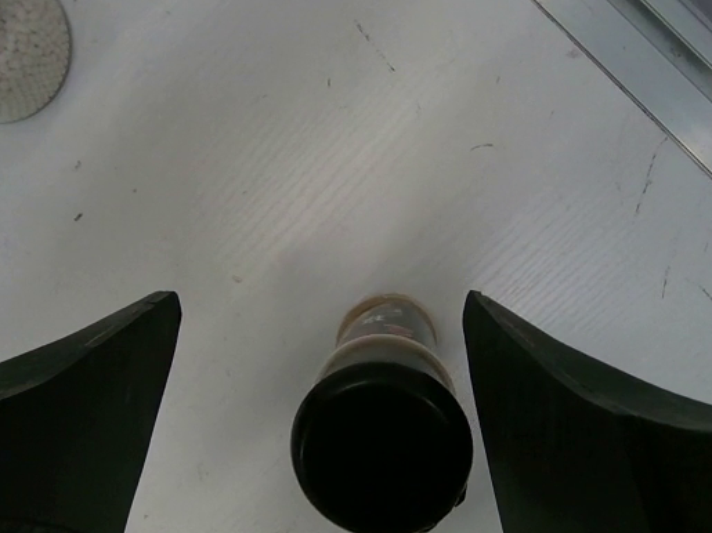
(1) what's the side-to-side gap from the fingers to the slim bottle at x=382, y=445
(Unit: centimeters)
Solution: right by 1.5 cm
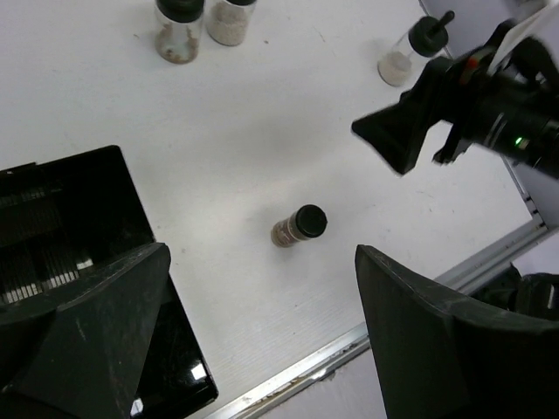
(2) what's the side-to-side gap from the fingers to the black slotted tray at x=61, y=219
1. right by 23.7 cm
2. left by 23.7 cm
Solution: 2. left by 23.7 cm
